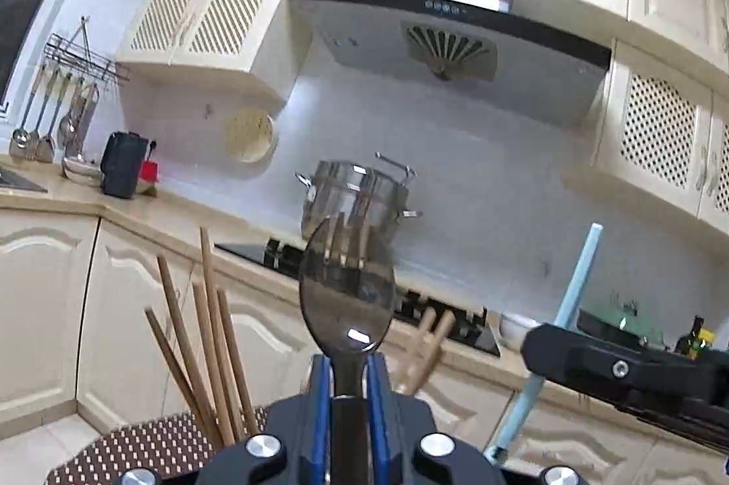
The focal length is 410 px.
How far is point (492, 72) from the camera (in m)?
1.112
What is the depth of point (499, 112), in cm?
126.0
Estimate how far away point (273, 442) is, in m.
0.077
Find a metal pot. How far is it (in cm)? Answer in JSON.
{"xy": [357, 192], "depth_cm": 105.0}
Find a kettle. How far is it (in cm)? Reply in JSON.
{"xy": [123, 156], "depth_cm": 120.5}
